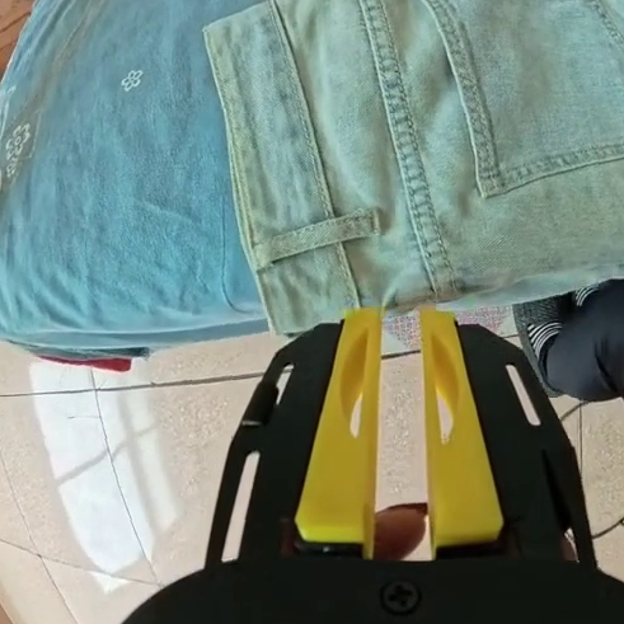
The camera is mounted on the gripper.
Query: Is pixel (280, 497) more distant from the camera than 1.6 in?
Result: Yes.
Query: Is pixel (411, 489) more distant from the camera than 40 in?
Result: No.
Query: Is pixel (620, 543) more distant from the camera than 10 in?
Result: Yes.
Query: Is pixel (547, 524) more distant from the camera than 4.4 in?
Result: No.
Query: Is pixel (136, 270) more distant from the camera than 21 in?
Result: No.
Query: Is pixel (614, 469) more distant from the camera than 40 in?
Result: No.
